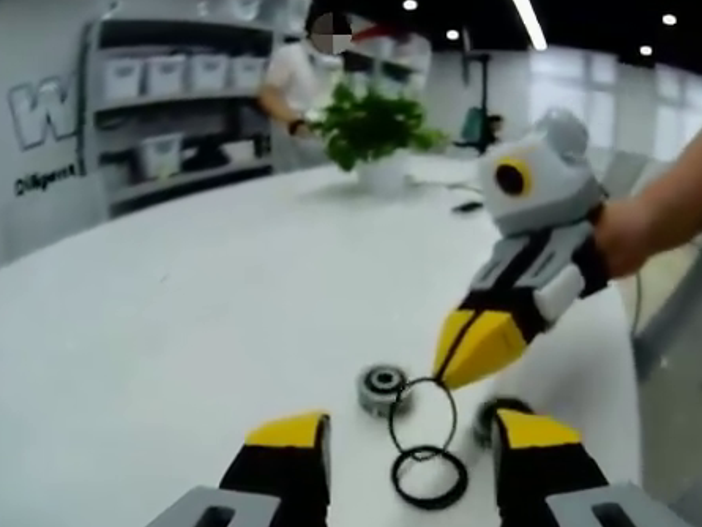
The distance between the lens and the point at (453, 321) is 190 millimetres.
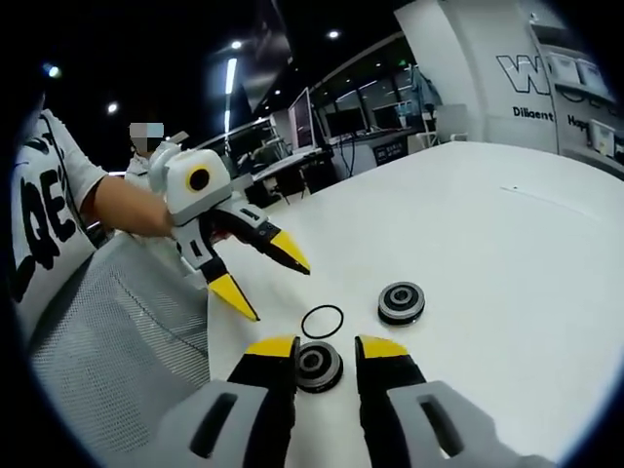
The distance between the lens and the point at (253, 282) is 305 millimetres.
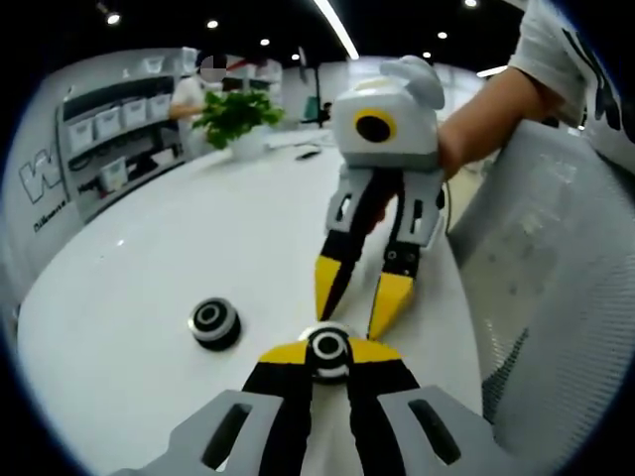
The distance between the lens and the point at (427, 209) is 133 millimetres.
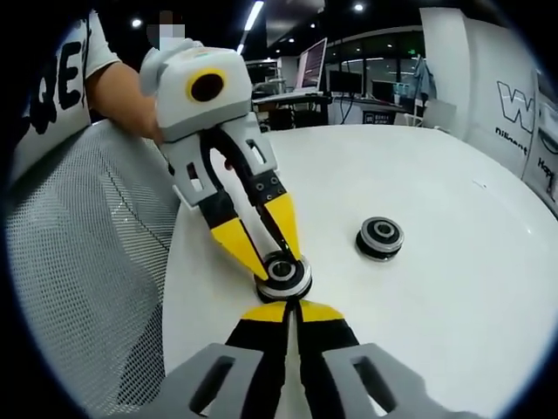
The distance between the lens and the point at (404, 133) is 530 millimetres.
